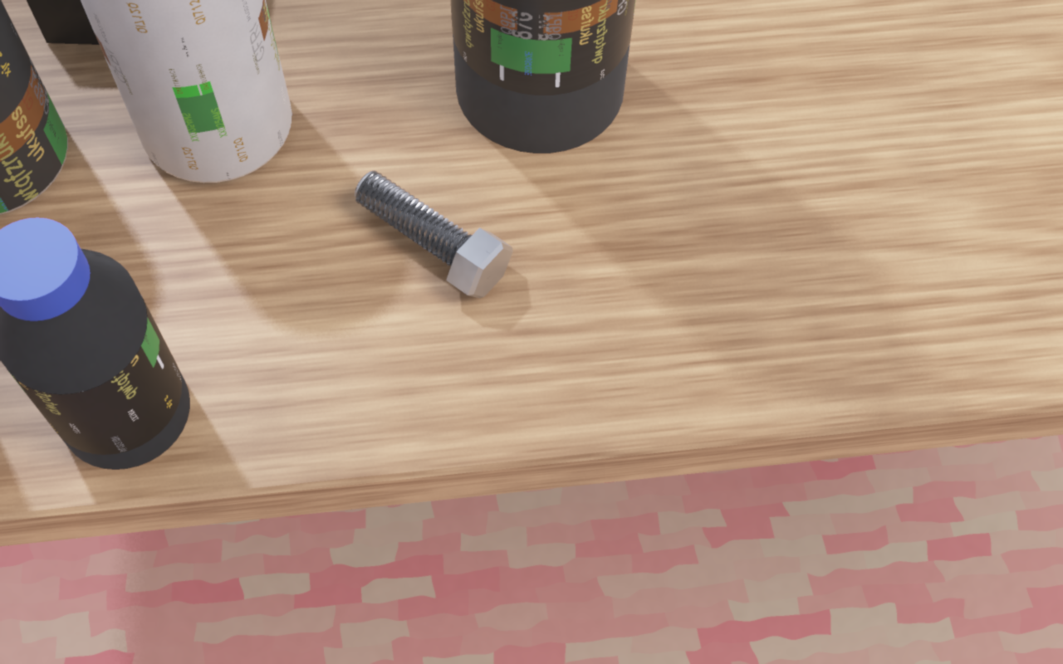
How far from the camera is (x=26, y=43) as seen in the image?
0.579 metres

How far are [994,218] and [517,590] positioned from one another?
82.1 centimetres

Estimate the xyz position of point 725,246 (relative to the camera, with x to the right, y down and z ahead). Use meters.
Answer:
(0.081, -0.036, 0.533)

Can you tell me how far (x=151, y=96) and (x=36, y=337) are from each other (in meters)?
0.128

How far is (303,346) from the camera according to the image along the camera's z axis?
50.8cm

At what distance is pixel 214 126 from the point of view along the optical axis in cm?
50.8

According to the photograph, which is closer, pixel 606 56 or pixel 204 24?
pixel 204 24

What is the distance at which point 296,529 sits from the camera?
129.9cm

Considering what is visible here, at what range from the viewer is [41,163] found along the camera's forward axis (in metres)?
0.526

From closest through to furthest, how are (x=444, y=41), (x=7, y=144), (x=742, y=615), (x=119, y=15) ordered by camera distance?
(x=119, y=15) → (x=7, y=144) → (x=444, y=41) → (x=742, y=615)

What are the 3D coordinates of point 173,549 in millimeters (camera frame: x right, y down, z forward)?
(-363, 220, 1287)

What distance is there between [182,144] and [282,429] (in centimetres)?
12.6

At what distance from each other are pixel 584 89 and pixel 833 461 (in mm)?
906

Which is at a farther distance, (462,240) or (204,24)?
(462,240)

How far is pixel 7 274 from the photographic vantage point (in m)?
0.391

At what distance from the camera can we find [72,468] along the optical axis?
0.482 meters

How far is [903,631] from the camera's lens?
4.131 feet
